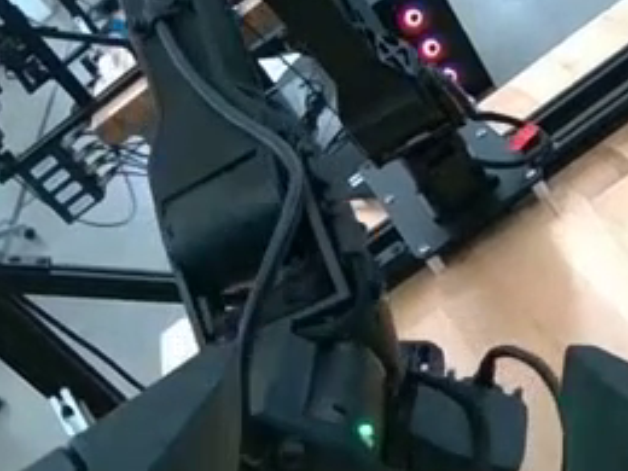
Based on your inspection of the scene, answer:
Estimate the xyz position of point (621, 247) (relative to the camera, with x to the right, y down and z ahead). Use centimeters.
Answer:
(21.8, 0.9, 54.8)

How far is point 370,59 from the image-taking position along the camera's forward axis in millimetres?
559

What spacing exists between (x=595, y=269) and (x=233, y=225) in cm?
32.8

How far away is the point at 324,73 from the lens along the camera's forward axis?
0.563 m

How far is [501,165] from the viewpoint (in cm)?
65.4

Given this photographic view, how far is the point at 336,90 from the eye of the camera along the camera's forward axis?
571mm

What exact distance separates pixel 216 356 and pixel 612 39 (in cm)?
73.3

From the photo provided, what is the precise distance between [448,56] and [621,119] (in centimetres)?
191.4

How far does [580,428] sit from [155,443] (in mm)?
55

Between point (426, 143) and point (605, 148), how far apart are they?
148 mm

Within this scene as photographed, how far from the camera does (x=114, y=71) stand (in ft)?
6.791

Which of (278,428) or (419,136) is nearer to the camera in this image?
(278,428)

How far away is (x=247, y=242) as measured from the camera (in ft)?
1.038

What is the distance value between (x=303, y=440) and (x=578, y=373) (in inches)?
7.38

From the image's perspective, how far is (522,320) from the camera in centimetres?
55.6

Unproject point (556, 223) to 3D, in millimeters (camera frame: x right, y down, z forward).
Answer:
(190, -9, 609)

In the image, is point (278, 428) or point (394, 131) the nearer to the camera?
point (278, 428)

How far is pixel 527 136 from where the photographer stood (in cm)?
67.2

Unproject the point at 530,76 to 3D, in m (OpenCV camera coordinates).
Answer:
(0.218, -0.160, 0.786)

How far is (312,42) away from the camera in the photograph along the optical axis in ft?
1.767
